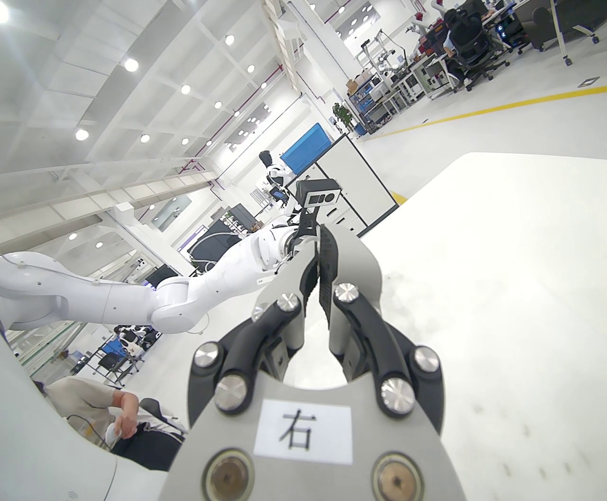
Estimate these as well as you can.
### Depth estimate for point 279,61, please.
Its depth is about 20.2 feet.

### I want to know how far point 255,258 is from point 313,162.
It's about 6.3 feet.

### When you look at this picture and think about how far things are from the camera, which would you say is nearer, point 190,160 or point 255,258?
Point 255,258, by the look of it.

